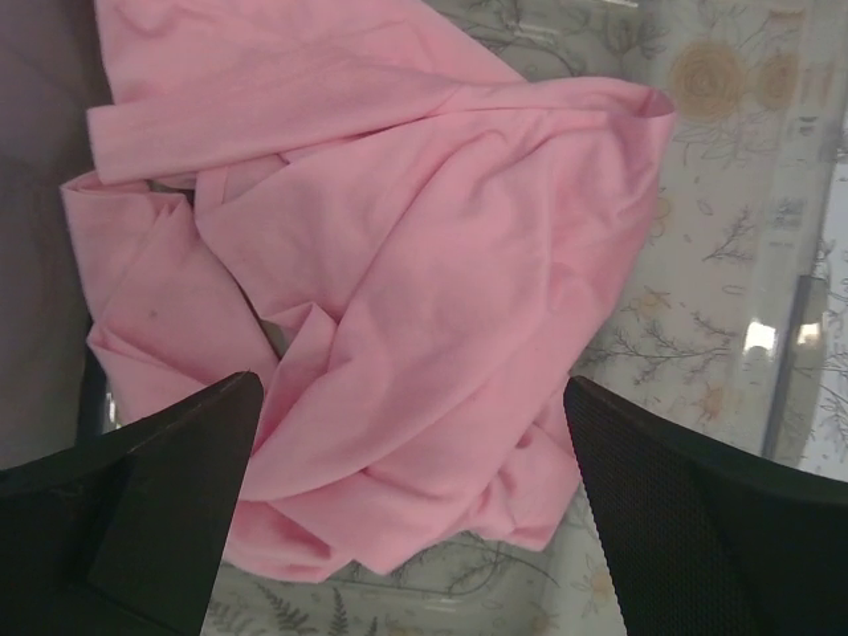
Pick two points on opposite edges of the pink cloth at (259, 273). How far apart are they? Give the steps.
Actual size ≈ 23.9 cm
Edges: (74, 239), (592, 334)
Size in pixels = √((592 - 74)² + (334 - 239)²) = 527 px
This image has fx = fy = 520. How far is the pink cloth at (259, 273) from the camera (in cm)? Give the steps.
Distance = focal length × actual size / size in pixels = 520 × 23.9 / 527 = 23.6 cm
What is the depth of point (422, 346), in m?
0.230
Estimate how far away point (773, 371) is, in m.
0.271
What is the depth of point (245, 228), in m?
0.233
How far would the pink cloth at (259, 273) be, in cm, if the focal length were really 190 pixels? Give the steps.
Distance = focal length × actual size / size in pixels = 190 × 23.9 / 527 = 8.6 cm
